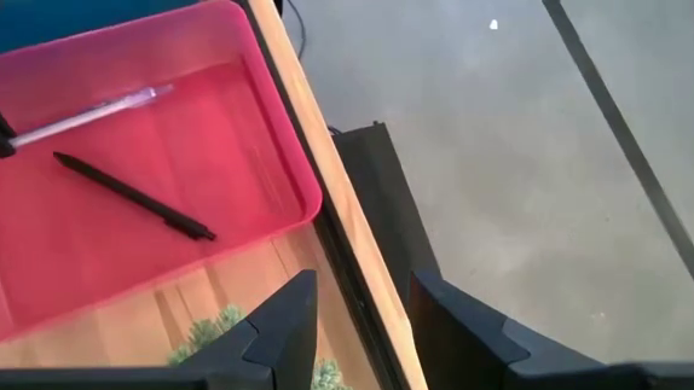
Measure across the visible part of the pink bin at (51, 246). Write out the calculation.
Actual size ≈ 19.2 cm
Edge pixels: (43, 44), (134, 286)
Size in pixels = √((134 − 43)² + (286 − 44)²) = 259 px
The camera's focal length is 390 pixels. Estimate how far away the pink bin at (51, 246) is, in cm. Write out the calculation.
Distance from the camera = focal length × actual size / size in pixels = 390 × 19.2 / 259 = 28.9 cm
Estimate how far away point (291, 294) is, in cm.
8.7
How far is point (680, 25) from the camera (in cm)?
159.3
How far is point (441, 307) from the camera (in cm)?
8.2
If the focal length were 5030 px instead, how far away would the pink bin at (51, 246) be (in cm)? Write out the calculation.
Distance from the camera = focal length × actual size / size in pixels = 5030 × 19.2 / 259 = 372.9 cm
